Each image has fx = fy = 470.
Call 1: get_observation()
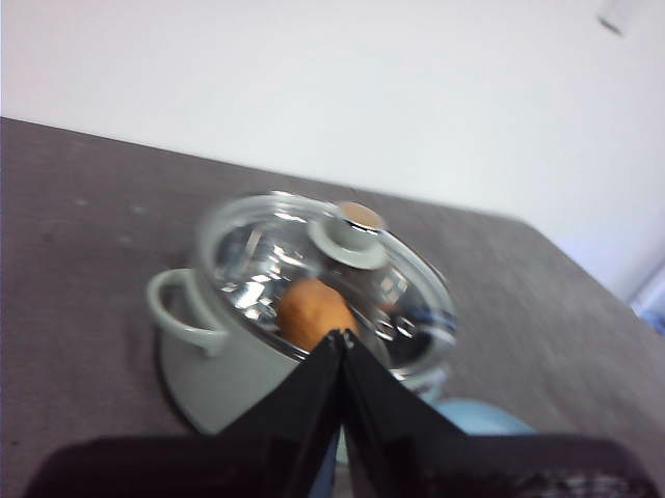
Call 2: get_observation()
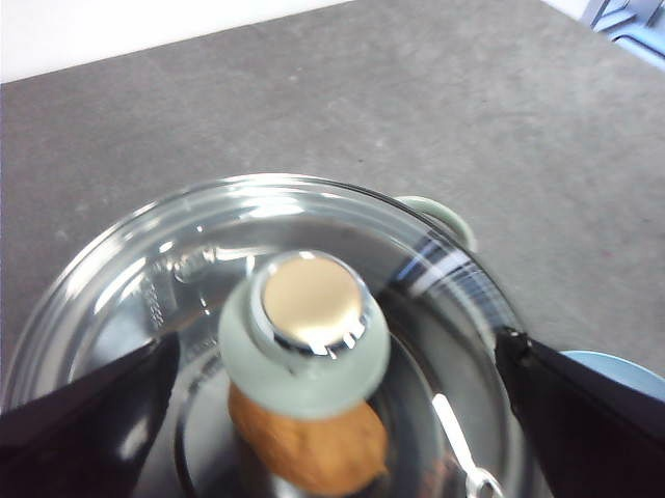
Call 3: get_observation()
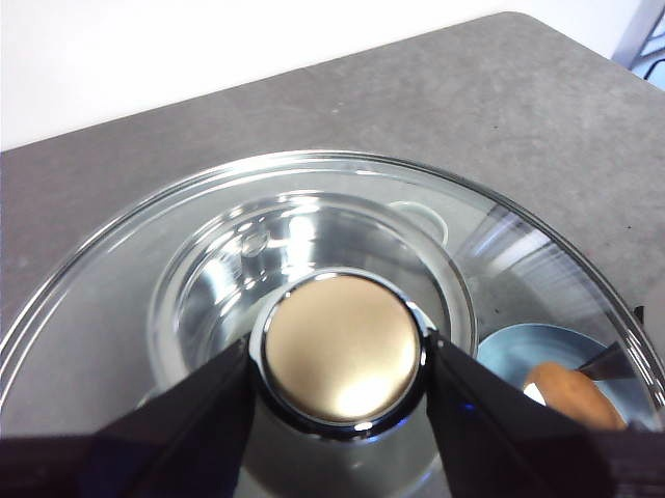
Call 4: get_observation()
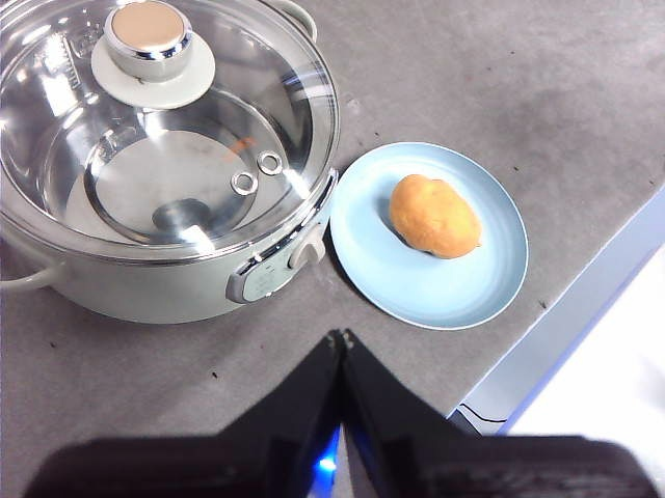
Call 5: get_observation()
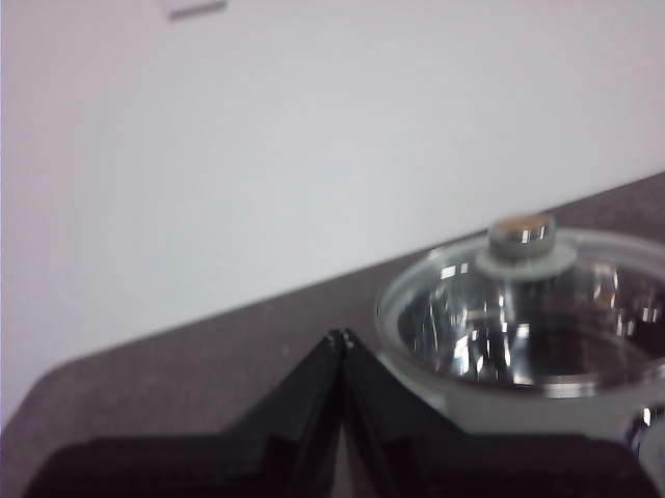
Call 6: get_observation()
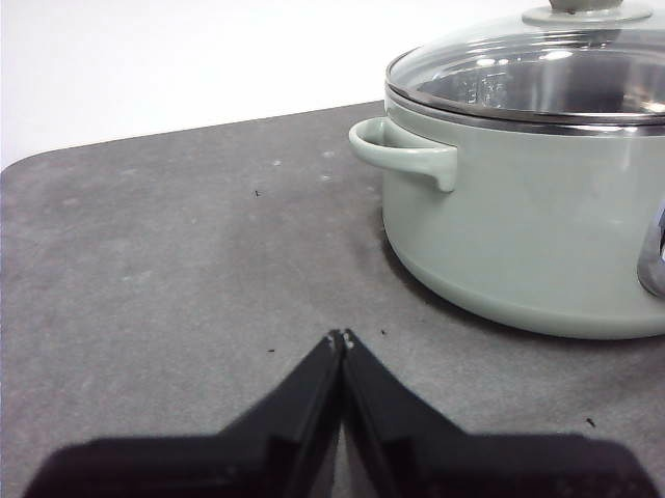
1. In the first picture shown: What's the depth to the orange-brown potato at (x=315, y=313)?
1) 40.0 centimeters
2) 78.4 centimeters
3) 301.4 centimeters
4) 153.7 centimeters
1)
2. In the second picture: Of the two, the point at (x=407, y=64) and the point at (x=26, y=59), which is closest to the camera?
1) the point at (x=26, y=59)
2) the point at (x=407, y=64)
1)
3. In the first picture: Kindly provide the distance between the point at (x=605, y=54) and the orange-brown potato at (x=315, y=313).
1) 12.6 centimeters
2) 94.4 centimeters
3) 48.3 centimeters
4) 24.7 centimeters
2)
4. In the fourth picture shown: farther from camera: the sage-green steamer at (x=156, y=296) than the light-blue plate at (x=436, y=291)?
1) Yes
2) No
2)
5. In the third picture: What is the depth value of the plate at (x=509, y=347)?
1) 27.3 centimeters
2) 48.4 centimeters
2)
